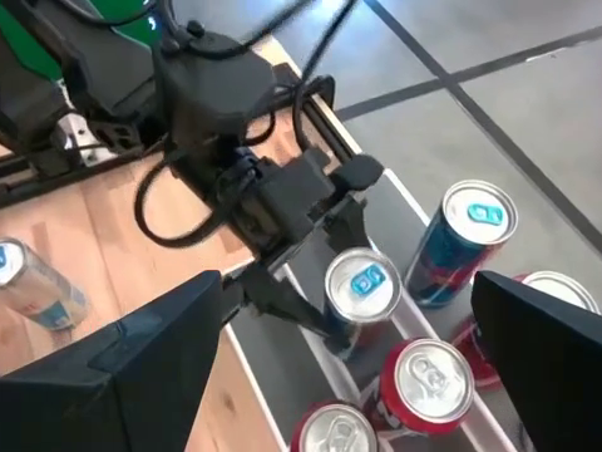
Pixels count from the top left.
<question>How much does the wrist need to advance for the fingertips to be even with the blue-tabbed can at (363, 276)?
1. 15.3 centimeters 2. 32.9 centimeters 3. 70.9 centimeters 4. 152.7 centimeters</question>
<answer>1</answer>
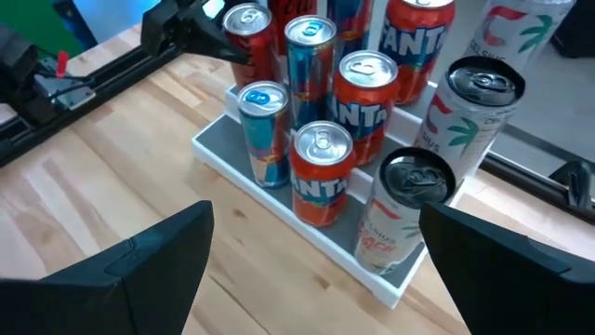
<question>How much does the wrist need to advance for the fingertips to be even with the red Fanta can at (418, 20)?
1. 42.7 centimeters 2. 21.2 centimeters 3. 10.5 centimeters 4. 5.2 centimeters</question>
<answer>2</answer>
